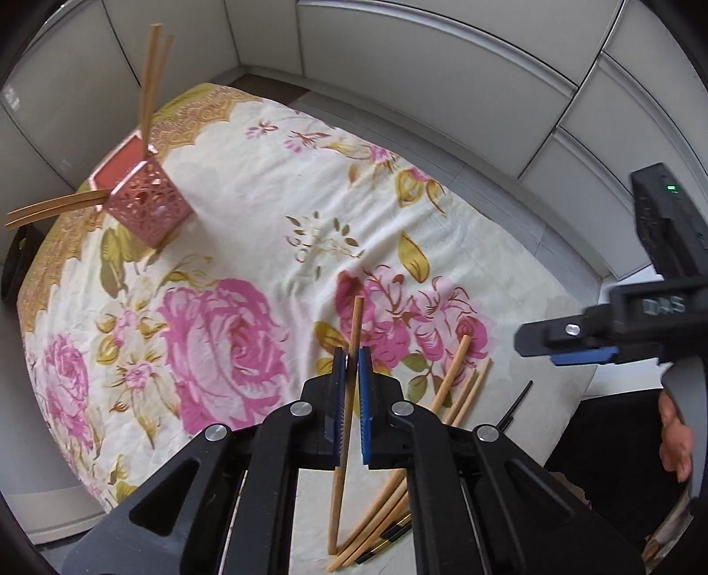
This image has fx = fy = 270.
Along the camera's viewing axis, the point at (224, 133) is 306 millimeters out.
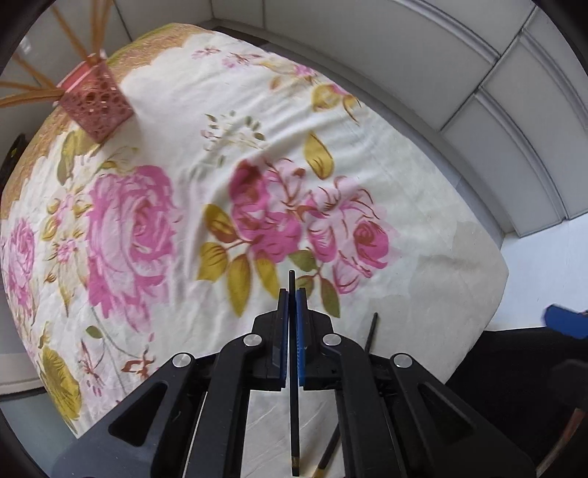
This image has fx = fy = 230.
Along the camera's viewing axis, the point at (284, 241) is 178 millimeters out.
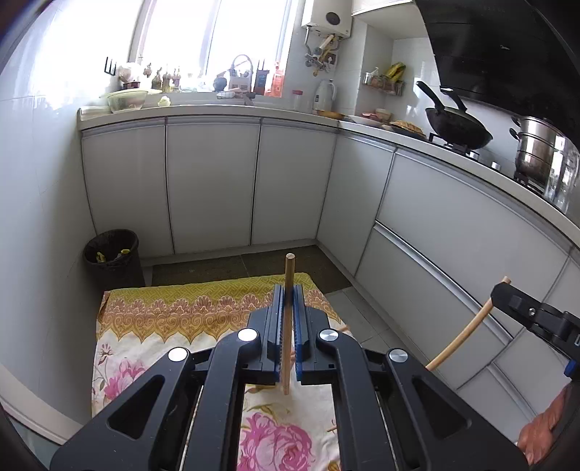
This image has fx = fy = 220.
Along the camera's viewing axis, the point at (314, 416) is 322 millimeters out.
